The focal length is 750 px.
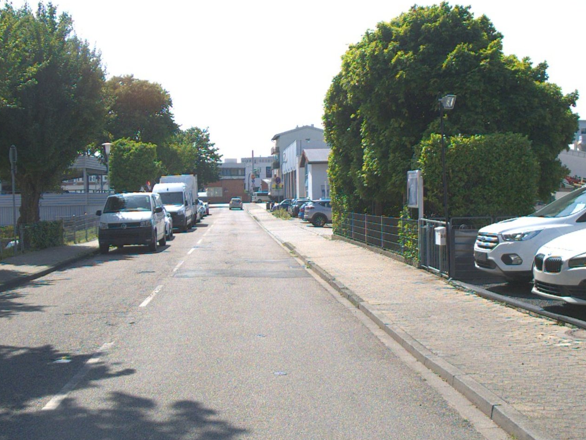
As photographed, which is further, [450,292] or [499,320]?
[450,292]

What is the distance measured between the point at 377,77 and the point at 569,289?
33.5ft

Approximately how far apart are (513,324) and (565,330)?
32.2 inches

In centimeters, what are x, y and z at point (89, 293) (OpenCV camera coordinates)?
(-375, 128, 1372)

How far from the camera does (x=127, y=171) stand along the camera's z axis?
50.6m

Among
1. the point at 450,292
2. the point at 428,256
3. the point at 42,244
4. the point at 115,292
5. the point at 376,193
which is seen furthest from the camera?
the point at 42,244

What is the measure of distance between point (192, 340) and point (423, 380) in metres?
2.93

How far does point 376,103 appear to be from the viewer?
1986cm

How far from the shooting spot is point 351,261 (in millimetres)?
18904

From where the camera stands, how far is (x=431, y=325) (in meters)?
9.52

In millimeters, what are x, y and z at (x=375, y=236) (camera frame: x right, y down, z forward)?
(2367, 461, 21885)

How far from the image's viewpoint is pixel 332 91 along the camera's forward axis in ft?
80.2

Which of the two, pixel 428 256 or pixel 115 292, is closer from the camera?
pixel 115 292

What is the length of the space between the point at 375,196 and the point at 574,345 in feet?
51.5

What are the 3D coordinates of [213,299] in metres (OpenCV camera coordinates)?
(-1.33, 1.25, 12.50)

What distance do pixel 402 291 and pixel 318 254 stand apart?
8946mm

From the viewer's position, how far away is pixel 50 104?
80.6ft

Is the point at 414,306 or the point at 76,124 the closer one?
the point at 414,306

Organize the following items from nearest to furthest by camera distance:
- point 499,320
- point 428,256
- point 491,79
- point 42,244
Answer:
point 499,320
point 428,256
point 491,79
point 42,244

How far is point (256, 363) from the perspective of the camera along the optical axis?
761 cm

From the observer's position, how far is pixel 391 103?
755 inches

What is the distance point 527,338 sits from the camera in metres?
8.40

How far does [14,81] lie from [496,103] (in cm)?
1241
